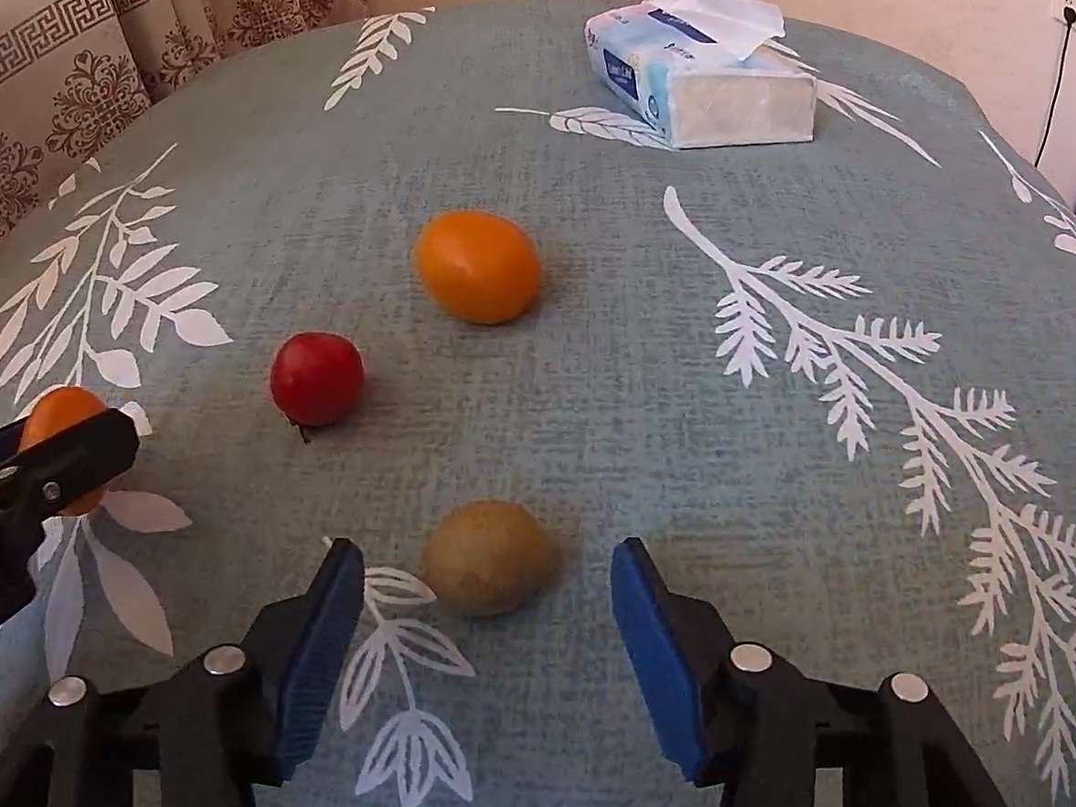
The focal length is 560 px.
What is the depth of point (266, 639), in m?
0.081
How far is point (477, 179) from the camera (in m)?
0.246
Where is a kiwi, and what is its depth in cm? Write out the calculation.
Position in the image: (486, 560)
Edge pixels: (439, 596), (537, 520)
Apparent size = √((537 − 439)² + (596 − 520)²) = 124 px
Real size ≈ 2.8 cm
Depth = focal length × real size ÷ apparent size = 560 × 2.8 ÷ 124 = 12.6 cm
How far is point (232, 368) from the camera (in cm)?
19.6
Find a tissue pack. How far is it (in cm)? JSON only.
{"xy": [704, 96], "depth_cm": 22.3}
